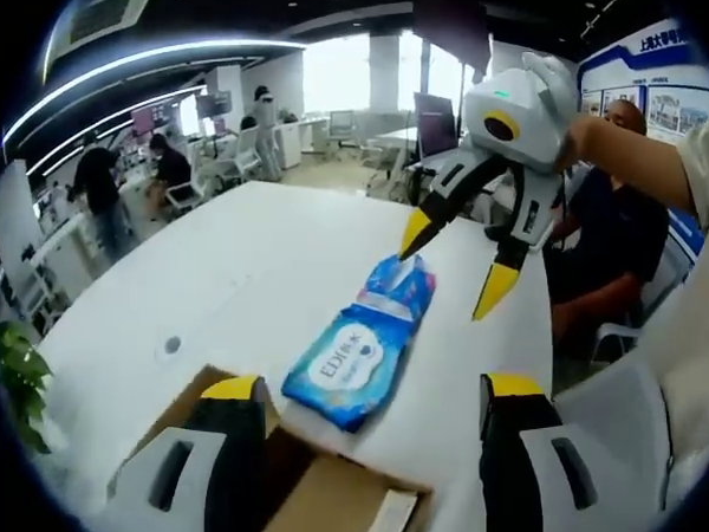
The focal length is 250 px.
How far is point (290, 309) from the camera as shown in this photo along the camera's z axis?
42.5 centimetres

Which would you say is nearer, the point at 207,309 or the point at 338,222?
the point at 207,309

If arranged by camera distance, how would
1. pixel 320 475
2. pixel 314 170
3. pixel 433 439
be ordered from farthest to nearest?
pixel 314 170 > pixel 433 439 > pixel 320 475

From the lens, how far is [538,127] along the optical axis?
0.342 ft

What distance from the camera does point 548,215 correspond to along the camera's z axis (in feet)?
0.46

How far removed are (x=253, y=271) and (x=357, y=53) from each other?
5153 millimetres

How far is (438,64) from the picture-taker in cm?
278.8

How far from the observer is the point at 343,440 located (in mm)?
247

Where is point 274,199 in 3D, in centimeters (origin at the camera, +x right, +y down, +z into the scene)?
(-28.6, -23.6, 83.7)

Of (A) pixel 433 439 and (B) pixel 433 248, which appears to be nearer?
(A) pixel 433 439

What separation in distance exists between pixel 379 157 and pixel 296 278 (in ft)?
7.27

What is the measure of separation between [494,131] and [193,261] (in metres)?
0.67

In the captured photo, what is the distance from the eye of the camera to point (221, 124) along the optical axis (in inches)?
110.98

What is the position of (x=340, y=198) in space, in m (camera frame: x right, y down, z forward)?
(-0.047, -0.225, 0.808)

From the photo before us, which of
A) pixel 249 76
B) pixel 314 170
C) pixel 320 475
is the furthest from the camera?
pixel 249 76

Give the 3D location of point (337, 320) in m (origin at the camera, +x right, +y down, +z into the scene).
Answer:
(-0.025, 0.079, 0.353)

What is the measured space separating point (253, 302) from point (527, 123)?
47.3cm

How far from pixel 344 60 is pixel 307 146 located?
1973mm

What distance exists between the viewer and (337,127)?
4127 mm

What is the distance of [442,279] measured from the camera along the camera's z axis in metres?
0.47

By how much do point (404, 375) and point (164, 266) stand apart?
2.152 ft

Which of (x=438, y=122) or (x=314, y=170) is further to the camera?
(x=314, y=170)

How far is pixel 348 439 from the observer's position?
0.814 ft
